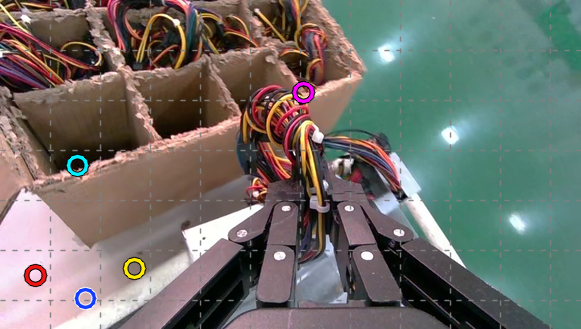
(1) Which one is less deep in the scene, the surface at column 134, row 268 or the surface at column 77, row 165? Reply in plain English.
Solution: It looks like the surface at column 77, row 165 is nearer.
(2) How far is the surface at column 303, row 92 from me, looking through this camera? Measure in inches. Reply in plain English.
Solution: I'd say 14.8in.
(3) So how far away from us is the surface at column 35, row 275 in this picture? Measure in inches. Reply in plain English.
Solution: The surface at column 35, row 275 sits about 15.3in away.
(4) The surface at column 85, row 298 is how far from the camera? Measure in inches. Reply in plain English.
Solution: 15.7in from the camera.
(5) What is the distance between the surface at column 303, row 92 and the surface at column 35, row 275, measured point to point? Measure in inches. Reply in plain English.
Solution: I get 16.7in.
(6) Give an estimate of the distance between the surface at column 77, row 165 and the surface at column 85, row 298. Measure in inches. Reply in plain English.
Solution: Looks like 7.1in.
